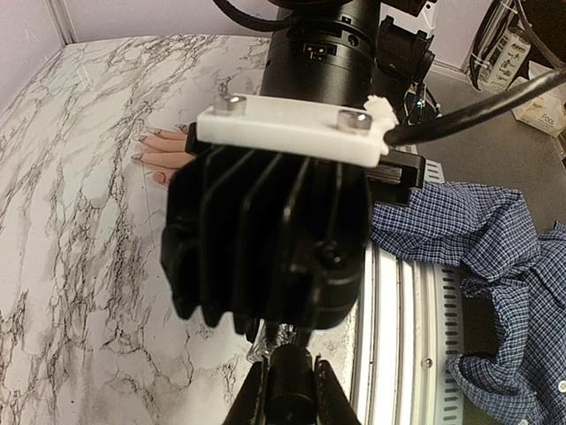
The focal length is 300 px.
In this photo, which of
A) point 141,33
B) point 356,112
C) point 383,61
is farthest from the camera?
point 141,33

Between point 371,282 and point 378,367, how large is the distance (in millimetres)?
90

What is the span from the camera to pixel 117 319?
26.2 centimetres

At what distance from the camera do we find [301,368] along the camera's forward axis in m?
0.084

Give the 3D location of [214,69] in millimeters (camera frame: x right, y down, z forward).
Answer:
(-128, -257, 462)

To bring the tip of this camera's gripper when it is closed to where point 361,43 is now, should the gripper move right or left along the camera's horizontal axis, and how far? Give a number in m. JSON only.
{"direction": "right", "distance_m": 0.033}

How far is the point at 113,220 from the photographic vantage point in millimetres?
314

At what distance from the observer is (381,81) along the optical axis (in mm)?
401

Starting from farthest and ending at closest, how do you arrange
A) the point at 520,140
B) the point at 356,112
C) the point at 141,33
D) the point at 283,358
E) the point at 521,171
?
the point at 141,33 → the point at 520,140 → the point at 521,171 → the point at 283,358 → the point at 356,112

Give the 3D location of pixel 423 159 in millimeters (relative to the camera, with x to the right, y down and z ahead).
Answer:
(54, -24, 111)

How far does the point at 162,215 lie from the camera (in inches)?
12.71

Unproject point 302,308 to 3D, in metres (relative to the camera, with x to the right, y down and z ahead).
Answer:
(0.002, 0.014, 0.045)

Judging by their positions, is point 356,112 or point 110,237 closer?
point 356,112

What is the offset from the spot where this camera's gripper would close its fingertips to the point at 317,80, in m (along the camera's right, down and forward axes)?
(0.011, -0.111, 0.024)

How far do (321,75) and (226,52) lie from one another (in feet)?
1.534

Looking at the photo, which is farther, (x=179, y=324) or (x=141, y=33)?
(x=141, y=33)

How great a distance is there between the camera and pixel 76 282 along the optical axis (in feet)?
0.899

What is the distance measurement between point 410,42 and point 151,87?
1.327 ft

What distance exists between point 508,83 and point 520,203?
18.61 inches

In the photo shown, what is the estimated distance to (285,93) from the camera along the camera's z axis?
12.1cm

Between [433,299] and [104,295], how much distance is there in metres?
0.362

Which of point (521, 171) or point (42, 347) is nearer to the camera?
point (42, 347)

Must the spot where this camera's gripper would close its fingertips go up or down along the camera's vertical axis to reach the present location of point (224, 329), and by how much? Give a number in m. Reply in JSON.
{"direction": "down", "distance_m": 0.054}

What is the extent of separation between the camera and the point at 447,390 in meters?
0.253

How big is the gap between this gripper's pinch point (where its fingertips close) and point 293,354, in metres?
0.008

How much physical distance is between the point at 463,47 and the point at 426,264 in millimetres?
532

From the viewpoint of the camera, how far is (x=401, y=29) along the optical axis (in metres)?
0.312
